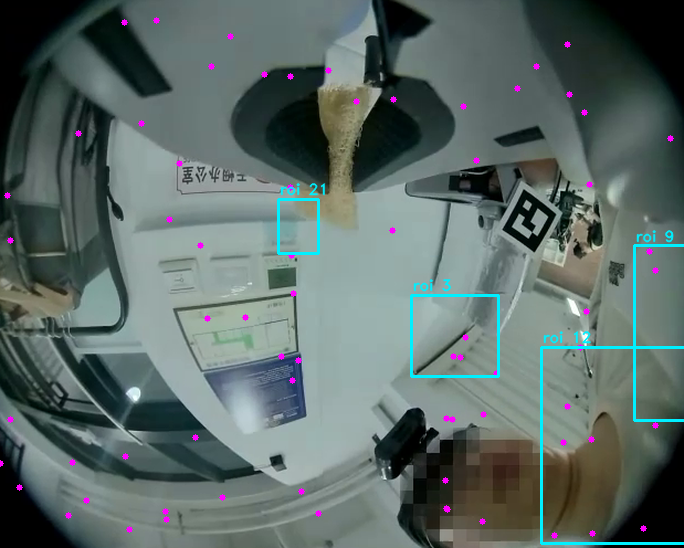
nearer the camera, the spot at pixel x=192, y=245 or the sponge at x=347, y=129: the sponge at x=347, y=129
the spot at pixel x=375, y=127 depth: 7.3 cm
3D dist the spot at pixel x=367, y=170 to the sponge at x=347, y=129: 4.1 cm
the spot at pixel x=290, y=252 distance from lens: 37.1 cm
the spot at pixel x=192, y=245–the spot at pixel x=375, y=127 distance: 36.4 cm
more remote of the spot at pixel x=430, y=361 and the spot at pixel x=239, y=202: the spot at pixel x=430, y=361
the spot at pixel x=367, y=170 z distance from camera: 8.5 cm
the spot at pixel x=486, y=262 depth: 53.4 cm
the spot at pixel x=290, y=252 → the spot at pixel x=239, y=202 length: 16.3 cm
